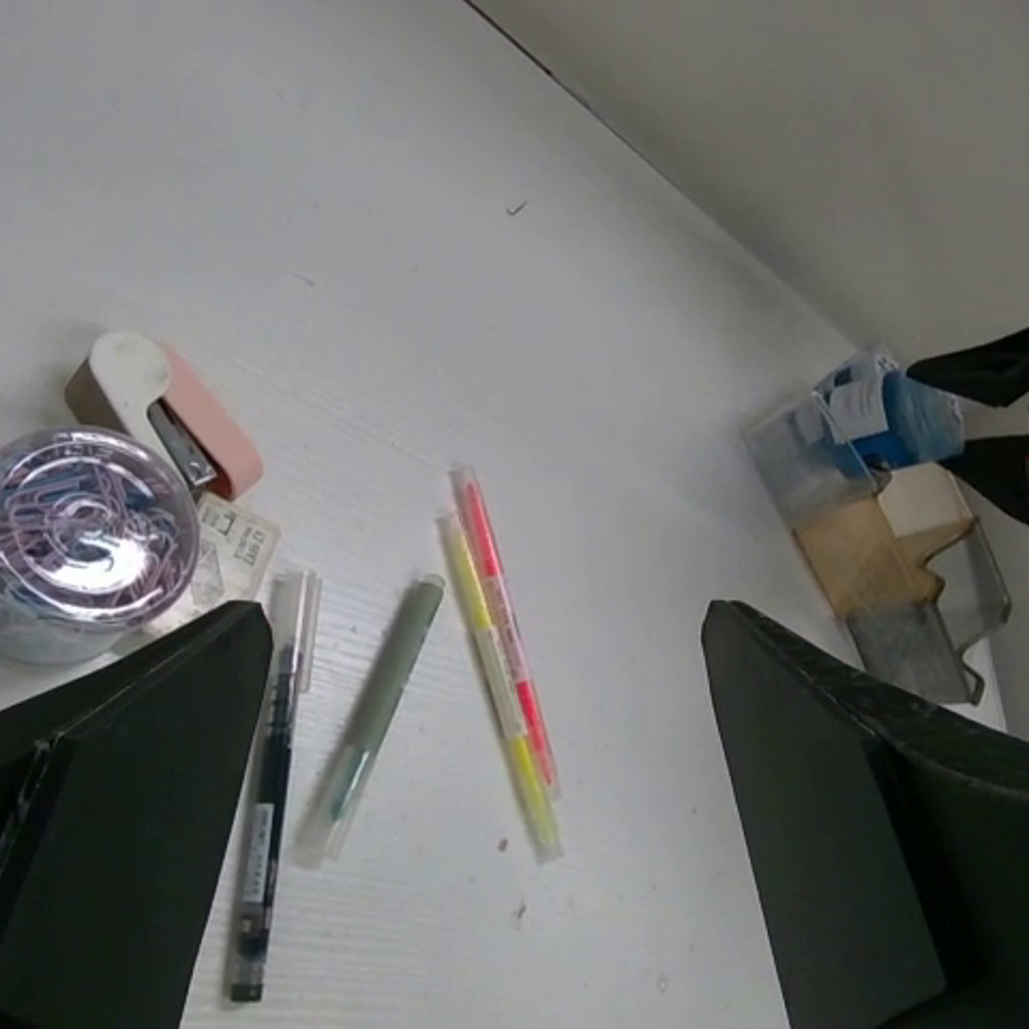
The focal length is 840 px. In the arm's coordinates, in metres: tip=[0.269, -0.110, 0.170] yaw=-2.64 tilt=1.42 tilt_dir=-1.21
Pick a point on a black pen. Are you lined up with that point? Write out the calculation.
Black pen: pixel (292, 609)
Going straight down, the gripper lands at: (155, 761)
Gap right in the picture ≈ 0.036 m
Gap up in the picture ≈ 0.058 m
Picture right, in the arm's axes = (cos(yaw), sin(yaw)) = (cos(-2.64), sin(-2.64)) = (-0.877, -0.481)
Picture up, in the arm's axes = (-sin(yaw), cos(yaw)) = (0.481, -0.877)
Move = gap right * picture right + gap up * picture up = 0.036 * (-0.877, -0.481) + 0.058 * (0.481, -0.877) = (-0.004, -0.068) m
Goal = tip + move = (0.269, -0.110) + (-0.004, -0.068) = (0.265, -0.178) m
Length of the move = sqrt((-0.004)^2 + (-0.068)^2) = 0.068 m
Lined up (within 0.02 m)? 0.068 >= 0.02, so no
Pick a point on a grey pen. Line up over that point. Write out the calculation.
Grey pen: pixel (335, 804)
Going straight down, the gripper lands at: (155, 761)
Gap right in the picture ≈ 0.061 m
Gap up in the picture ≈ -0.008 m
Picture right, in the arm's axes = (cos(yaw), sin(yaw)) = (cos(-2.64), sin(-2.64)) = (-0.877, -0.481)
Picture up, in the arm's axes = (-sin(yaw), cos(yaw)) = (0.481, -0.877)
Move = gap right * picture right + gap up * picture up = 0.061 * (-0.877, -0.481) + (-0.008) * (0.481, -0.877) = (-0.057, -0.022) m
Goal = tip + move = (0.269, -0.110) + (-0.057, -0.022) = (0.212, -0.132) m
Length of the move = sqrt((-0.057)^2 + (-0.022)^2) = 0.061 m
Lined up to begin with (within 0.02 m)? 0.061 >= 0.02, so no
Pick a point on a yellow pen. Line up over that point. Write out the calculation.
Yellow pen: pixel (455, 541)
Going straight down, the gripper lands at: (155, 761)
Gap right in the picture ≈ 0.110 m
Gap up in the picture ≈ 0.109 m
Picture right, in the arm's axes = (cos(yaw), sin(yaw)) = (cos(-2.64), sin(-2.64)) = (-0.877, -0.481)
Picture up, in the arm's axes = (-sin(yaw), cos(yaw)) = (0.481, -0.877)
Move = gap right * picture right + gap up * picture up = 0.110 * (-0.877, -0.481) + 0.109 * (0.481, -0.877) = (-0.044, -0.149) m
Goal = tip + move = (0.269, -0.110) + (-0.044, -0.149) = (0.225, -0.259) m
Length of the move = sqrt((-0.044)^2 + (-0.149)^2) = 0.155 m
Lined up to begin with (within 0.02 m)? 0.155 >= 0.02, so no
